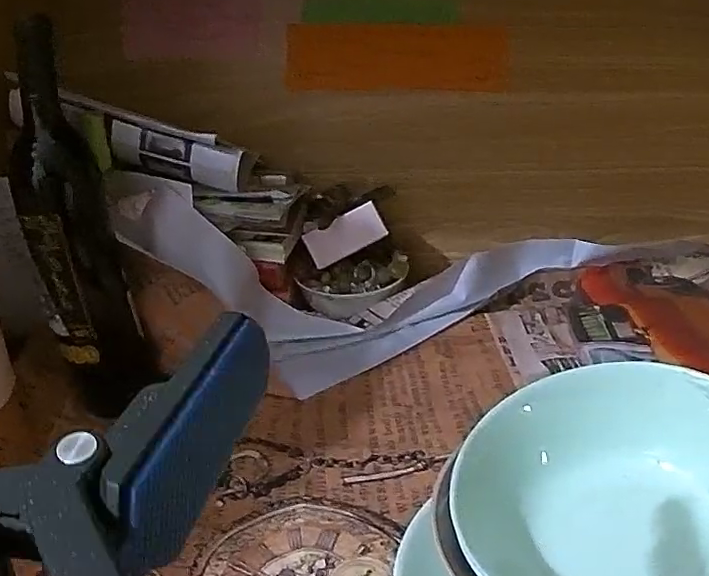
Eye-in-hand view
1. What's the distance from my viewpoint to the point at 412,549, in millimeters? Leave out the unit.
277
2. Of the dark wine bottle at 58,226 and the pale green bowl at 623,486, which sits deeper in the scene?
dark wine bottle
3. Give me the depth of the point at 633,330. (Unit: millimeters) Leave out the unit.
510
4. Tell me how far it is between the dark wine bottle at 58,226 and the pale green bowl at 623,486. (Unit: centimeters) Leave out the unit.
36.7
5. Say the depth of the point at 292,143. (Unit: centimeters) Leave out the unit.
58.3
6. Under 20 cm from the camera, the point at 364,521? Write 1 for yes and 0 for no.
0
